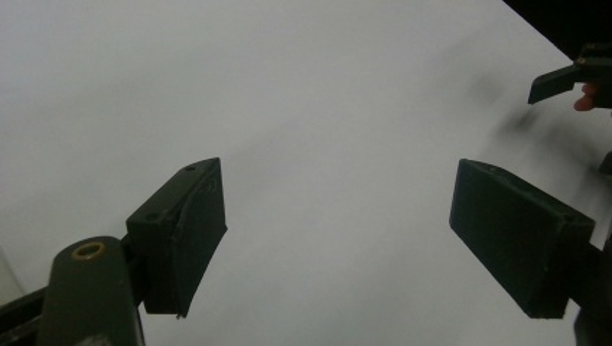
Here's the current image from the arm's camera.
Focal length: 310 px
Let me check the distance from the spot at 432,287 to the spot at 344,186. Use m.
0.091 m
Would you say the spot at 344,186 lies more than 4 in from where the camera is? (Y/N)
Y
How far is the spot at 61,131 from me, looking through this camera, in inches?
7.2 in
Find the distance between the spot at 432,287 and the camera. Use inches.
8.4 in
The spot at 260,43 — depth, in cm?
25.9 cm
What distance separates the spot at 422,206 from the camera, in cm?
24.0 cm
